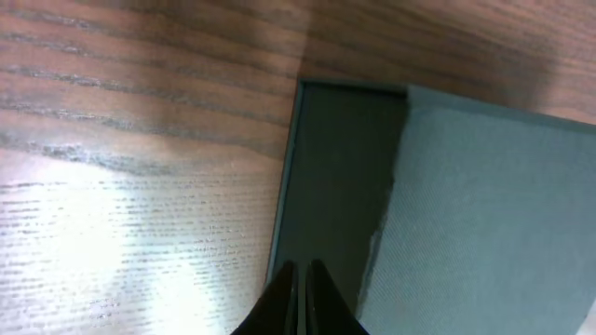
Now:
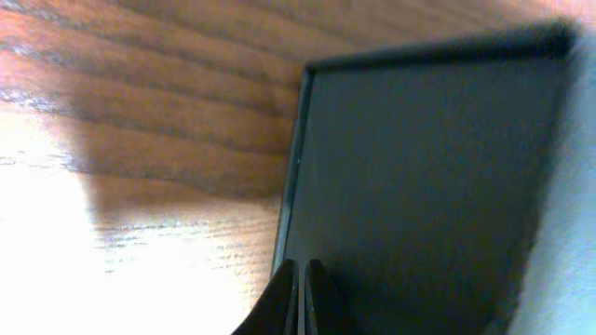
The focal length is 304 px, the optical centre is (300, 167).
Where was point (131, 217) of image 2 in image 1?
[219, 168]
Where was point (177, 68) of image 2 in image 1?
[249, 73]
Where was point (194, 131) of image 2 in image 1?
[258, 114]
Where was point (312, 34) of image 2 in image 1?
[334, 47]
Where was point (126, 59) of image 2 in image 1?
[220, 69]
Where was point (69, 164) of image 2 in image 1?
[187, 134]
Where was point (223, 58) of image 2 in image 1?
[277, 65]
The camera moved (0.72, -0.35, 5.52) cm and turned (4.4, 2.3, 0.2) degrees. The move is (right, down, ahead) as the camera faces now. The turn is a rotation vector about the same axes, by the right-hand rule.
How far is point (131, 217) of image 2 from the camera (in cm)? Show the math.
In image 1: (219, 168)
Lens distortion: small
With the camera's turn undone = (219, 168) rotated by (-4.4, -2.3, -0.2) degrees = (206, 192)
Shift in x = 206 - 131 = 75 px
Pixels from centre = 206 - 300 = -94 px
Depth = (focal length × move right - pixels from centre × move ahead) / shift = (304 × 0.72 - (-94) × 5.52) / 75 = (218.88 - (-518.88)) / 75 = 737.76 / 75 = 9.8 cm
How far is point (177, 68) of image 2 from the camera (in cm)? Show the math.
In image 1: (249, 73)
Lens distortion: small
With the camera's turn undone = (249, 73) rotated by (-4.4, -2.3, -0.2) degrees = (237, 98)
Shift in x = 237 - 177 = 60 px
Pixels from centre = 237 - 300 = -63 px
Depth = (focal length × move right - pixels from centre × move ahead) / shift = (304 × 0.72 - (-63) × 5.52) / 60 = (218.88 - (-347.76)) / 60 = 566.64 / 60 = 9.4 cm
